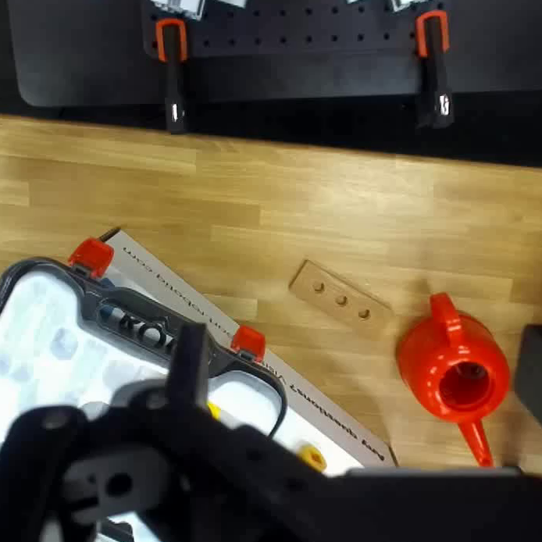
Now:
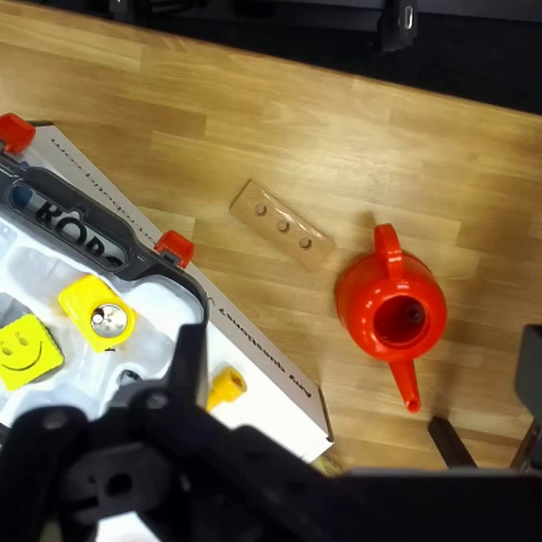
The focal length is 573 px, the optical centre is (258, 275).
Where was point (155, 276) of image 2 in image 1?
[233, 371]
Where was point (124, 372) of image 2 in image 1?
hidden
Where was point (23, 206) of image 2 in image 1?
[107, 318]
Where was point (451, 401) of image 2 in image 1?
[519, 448]
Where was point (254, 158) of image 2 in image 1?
[308, 240]
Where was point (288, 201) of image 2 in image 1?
[344, 276]
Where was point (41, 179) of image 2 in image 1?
[124, 297]
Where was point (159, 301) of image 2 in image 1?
[241, 399]
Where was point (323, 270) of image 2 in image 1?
[383, 336]
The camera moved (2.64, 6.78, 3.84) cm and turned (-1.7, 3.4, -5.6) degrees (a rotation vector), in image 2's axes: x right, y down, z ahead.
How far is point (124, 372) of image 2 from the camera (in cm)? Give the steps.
Match in image 1: hidden, so can't triangulate
Depth by eye: about 49.5 cm
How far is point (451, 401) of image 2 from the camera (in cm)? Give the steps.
Match in image 1: (519, 448)
Lens distortion: small
With the camera's turn undone = (519, 448) rotated by (1.7, -3.4, 5.6) degrees = (460, 448)
Parallax in y = 448 - 401 = 47 px
Pixels from centre = 448 - 275 = 173 px
Depth = (focal length * move down - pixels from centre * move ahead) / parallax = (573 * 6.78 - 173 * 3.84) / 47 = (3884.94 - 664.32) / 47 = 3220.62 / 47 = 68.5 cm
